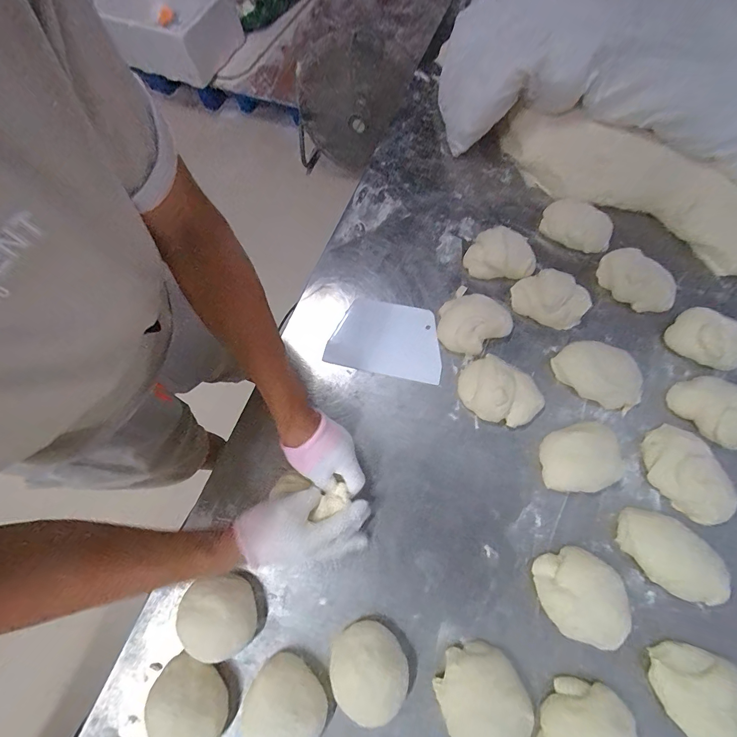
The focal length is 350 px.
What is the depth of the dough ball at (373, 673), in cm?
41.3
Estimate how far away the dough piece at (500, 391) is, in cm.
52.8
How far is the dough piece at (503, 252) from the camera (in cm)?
60.1
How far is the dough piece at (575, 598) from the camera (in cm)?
43.9
